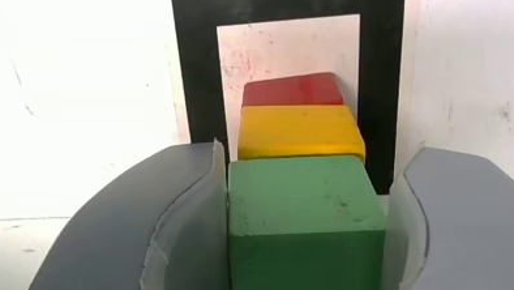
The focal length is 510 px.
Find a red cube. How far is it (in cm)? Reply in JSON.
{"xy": [294, 90], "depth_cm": 21.3}
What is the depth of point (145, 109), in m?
0.243
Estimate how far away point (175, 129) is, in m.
0.247
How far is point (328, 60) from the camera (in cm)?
22.5
